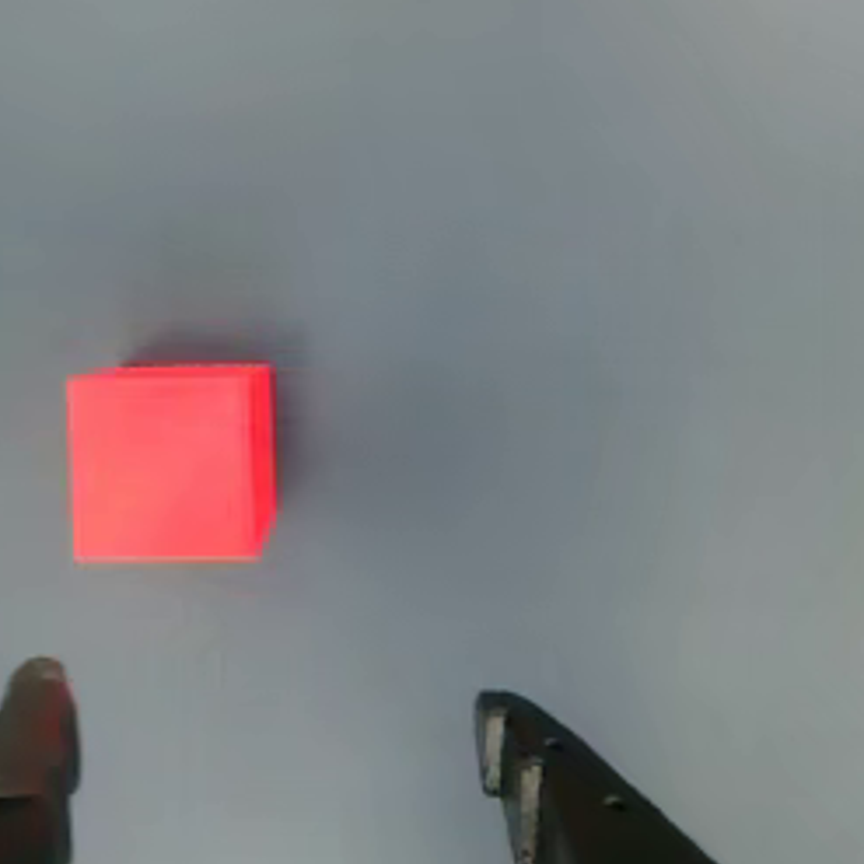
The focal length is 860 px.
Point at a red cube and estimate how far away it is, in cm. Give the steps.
Location: (169, 466)
Endpoints: (173, 365), (173, 561)
Span in the image = 561 - 365 = 196 px
True span ≈ 3.6 cm
Distance from the camera = focal length * true span / span in the image = 860 * 3.6 / 196 = 15.8 cm
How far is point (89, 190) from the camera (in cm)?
18.3
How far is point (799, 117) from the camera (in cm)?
17.2
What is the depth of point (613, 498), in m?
0.18
